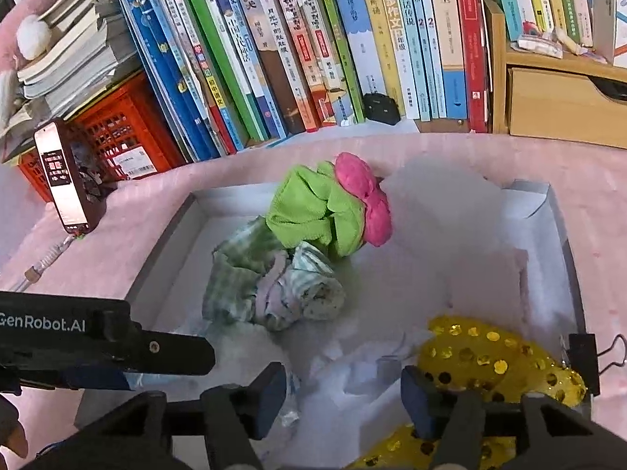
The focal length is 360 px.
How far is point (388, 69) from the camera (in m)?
0.328
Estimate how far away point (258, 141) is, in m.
0.405
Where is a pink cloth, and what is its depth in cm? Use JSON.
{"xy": [355, 174], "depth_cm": 21.1}
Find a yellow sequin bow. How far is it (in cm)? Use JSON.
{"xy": [467, 352], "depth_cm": 14.9}
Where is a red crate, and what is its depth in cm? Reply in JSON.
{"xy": [128, 120], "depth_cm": 33.7}
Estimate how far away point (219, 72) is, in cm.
32.4
